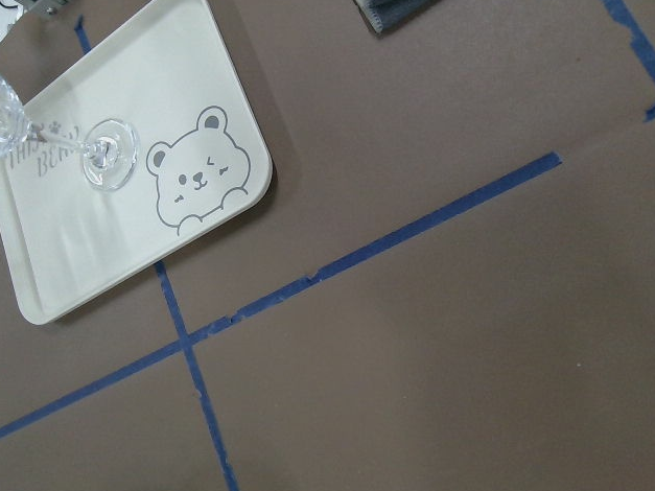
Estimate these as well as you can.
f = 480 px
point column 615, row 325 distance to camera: 296 mm
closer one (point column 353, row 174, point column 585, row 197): point column 585, row 197
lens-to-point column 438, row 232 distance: 341 mm
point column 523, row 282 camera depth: 318 mm
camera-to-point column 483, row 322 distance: 326 mm
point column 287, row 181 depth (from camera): 390 mm
